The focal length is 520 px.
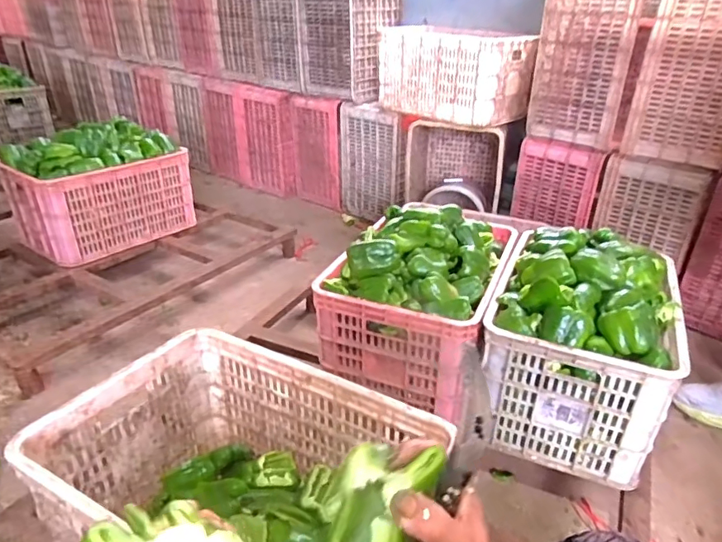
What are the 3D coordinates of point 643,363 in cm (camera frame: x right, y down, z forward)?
(46.9, 15.4, 83.6)

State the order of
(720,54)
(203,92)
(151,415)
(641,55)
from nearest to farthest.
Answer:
(151,415) < (720,54) < (641,55) < (203,92)

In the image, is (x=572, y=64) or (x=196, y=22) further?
(x=196, y=22)

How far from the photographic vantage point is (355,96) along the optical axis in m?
1.965

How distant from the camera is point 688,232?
1299 millimetres

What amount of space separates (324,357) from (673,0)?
112.1 centimetres

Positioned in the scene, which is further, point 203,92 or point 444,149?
point 203,92

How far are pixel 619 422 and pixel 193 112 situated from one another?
2.281m

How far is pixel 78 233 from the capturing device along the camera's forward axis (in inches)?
66.51

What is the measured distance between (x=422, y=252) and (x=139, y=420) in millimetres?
587

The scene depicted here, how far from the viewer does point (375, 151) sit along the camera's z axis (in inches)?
77.27

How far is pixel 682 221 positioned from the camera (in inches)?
51.00

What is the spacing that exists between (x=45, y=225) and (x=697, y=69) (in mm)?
1784

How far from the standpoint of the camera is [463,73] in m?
1.590

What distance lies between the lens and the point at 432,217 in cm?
107.9

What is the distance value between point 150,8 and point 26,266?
4.675 feet

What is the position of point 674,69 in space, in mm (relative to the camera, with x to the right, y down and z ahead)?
(731, -466, 1211)

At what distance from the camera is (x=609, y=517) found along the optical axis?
3.248 ft

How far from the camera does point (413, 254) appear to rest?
105.9cm

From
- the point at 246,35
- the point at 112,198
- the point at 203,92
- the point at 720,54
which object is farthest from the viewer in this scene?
the point at 203,92

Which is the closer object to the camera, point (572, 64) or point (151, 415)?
point (151, 415)

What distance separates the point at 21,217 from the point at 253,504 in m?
1.229

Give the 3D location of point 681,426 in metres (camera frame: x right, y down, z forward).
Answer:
(0.715, 0.348, 1.115)
